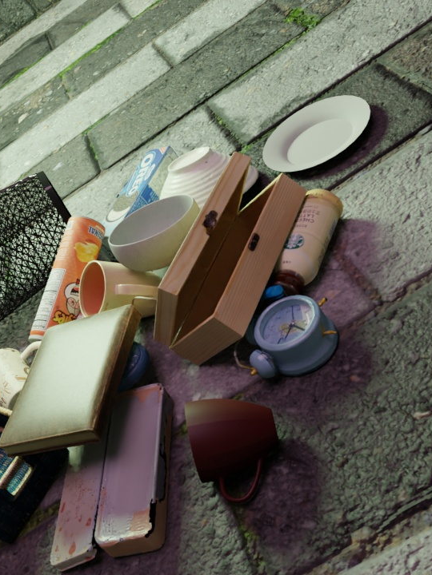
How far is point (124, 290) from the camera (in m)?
0.994
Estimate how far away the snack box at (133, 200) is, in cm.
126.8
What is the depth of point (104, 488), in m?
0.851
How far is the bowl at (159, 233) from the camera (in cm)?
101.9
